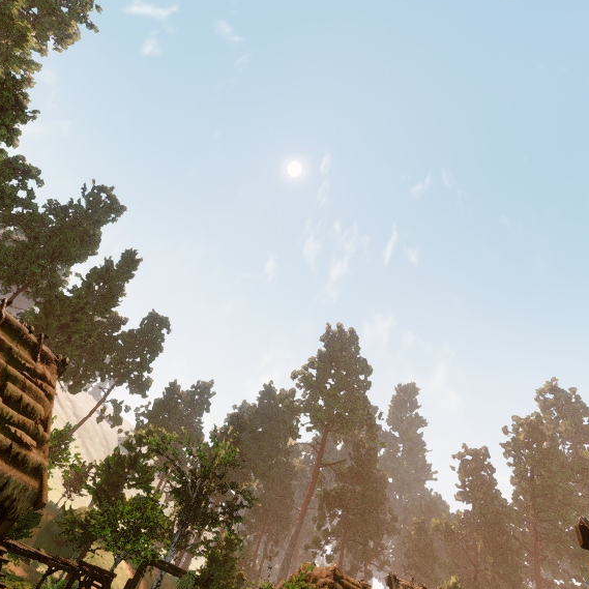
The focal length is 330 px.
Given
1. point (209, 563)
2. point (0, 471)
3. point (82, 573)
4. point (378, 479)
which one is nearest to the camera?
point (0, 471)

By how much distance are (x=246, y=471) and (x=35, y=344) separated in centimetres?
6383

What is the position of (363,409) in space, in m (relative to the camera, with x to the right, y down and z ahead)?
(12.52, 20.96, 61.15)

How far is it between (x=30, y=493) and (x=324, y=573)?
18.6 meters

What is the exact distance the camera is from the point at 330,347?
242 feet

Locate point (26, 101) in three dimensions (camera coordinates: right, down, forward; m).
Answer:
(-25.85, -18.53, 30.84)

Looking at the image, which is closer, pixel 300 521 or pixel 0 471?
pixel 0 471

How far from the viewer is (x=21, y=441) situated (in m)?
9.61

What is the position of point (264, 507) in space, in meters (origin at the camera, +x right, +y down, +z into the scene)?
(-5.63, 38.95, 60.69)

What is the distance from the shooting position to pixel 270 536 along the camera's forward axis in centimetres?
5923

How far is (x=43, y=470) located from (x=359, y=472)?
57.3 meters

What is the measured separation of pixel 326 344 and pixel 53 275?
51.1 metres

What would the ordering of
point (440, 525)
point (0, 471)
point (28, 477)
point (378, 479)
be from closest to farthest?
point (0, 471), point (28, 477), point (440, 525), point (378, 479)

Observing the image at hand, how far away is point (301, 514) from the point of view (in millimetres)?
54521

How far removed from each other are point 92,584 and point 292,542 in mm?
45109

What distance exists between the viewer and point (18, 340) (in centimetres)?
1210

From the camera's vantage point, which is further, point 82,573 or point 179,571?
point 179,571

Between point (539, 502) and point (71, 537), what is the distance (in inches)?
2541

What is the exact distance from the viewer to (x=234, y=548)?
35046 mm

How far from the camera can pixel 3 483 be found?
27.9 feet

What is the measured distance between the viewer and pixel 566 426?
67124 millimetres

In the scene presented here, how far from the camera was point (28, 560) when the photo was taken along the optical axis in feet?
83.0

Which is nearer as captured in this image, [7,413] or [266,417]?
[7,413]
